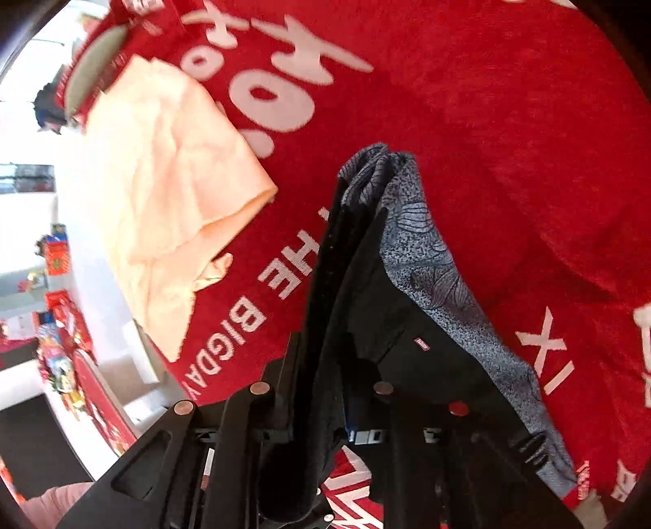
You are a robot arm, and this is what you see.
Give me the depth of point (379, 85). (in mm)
185 mm

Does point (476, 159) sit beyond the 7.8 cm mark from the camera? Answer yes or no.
Yes

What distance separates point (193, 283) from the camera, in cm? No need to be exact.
26 cm

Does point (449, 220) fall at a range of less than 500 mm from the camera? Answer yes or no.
Yes

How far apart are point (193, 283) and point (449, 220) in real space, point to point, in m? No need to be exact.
0.27 m

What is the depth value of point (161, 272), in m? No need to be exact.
0.27 m

